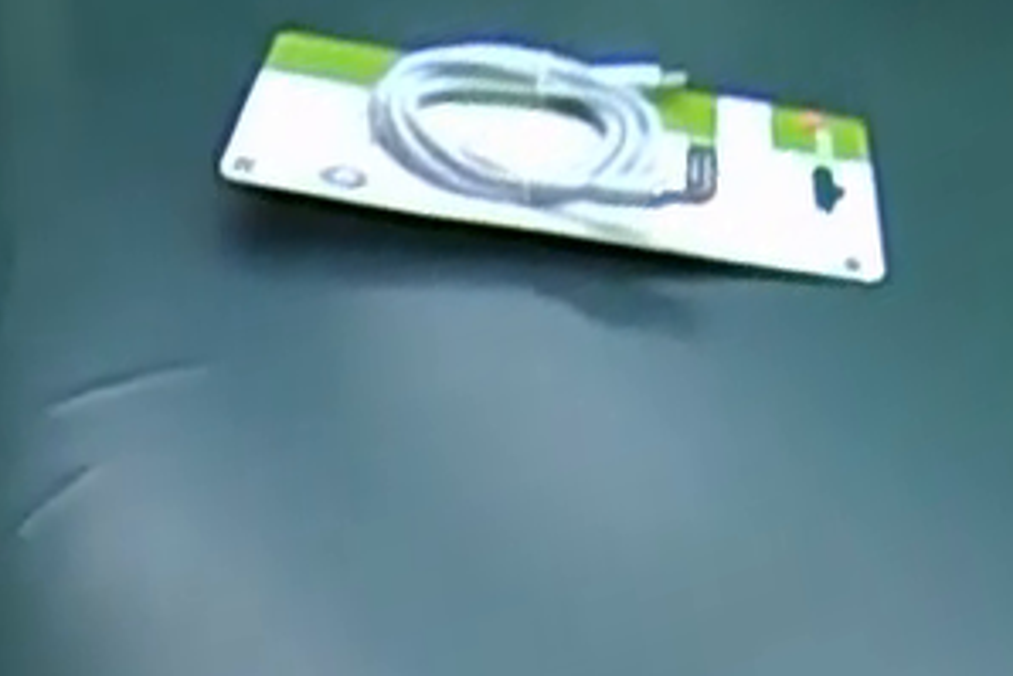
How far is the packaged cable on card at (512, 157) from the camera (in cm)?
62.8
